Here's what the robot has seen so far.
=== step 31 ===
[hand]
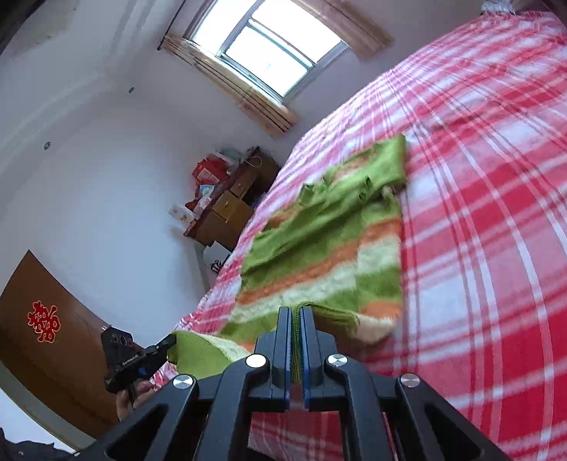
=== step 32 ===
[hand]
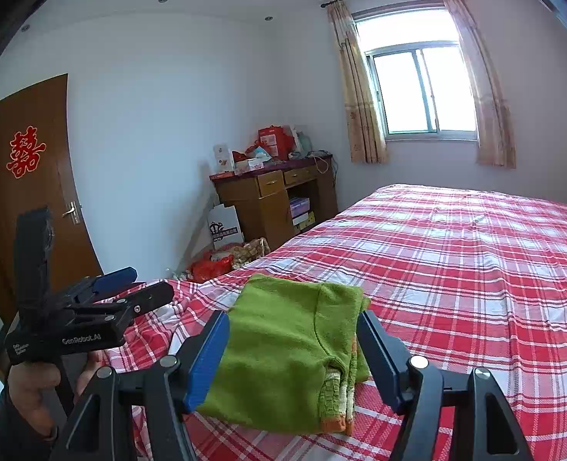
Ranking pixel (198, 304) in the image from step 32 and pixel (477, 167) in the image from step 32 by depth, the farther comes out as pixel (477, 167) in the image from step 32.
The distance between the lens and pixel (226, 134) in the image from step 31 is 2.70 m.
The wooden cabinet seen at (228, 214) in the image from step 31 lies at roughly 2.05 m from the camera.
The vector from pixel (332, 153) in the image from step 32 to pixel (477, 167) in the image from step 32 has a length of 1.53 m.
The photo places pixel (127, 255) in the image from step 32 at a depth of 1.53 m.
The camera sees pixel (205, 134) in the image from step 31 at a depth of 2.77 m.
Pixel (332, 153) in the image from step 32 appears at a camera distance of 2.47 m.
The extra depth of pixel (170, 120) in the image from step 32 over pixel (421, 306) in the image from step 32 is 1.35 m.
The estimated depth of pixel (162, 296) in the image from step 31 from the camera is 1.91 m.
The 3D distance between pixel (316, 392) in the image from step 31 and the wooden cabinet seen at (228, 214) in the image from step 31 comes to 2.06 m.
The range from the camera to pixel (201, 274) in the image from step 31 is 2.24 m.
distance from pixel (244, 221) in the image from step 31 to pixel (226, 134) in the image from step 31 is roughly 1.31 m
